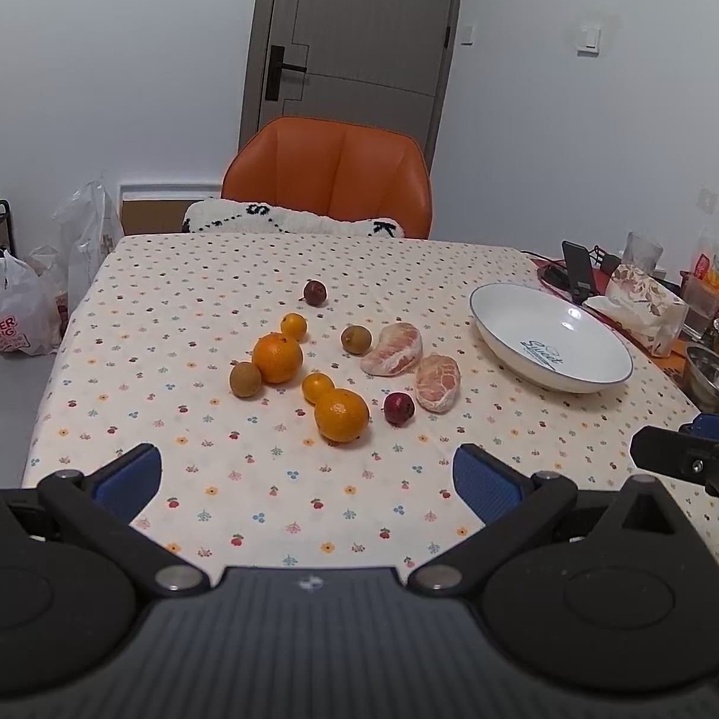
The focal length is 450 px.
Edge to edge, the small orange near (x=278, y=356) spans 3.7 cm.
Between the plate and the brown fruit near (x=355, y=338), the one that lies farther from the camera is the plate.
